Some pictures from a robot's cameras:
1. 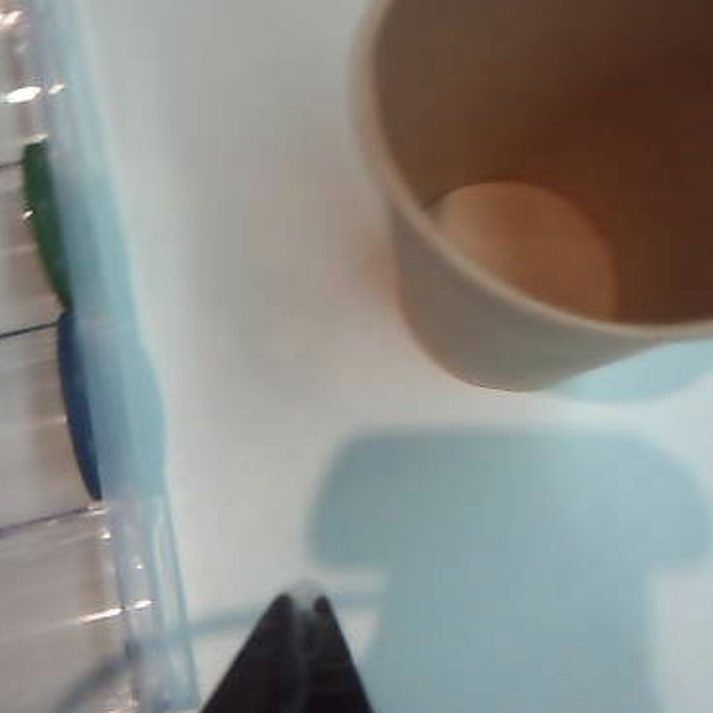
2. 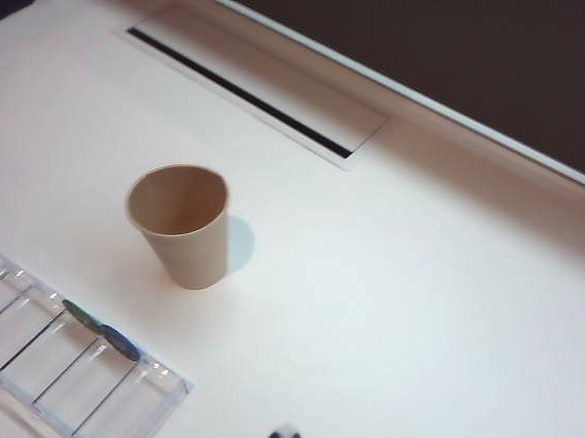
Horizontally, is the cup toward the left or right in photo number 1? right
